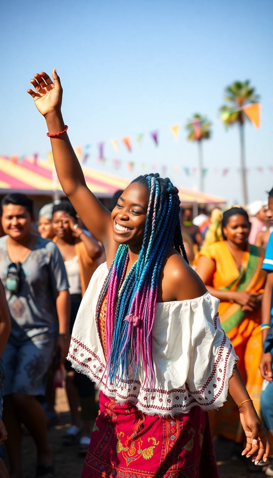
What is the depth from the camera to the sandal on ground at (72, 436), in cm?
480.1
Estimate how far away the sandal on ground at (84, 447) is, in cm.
450.8
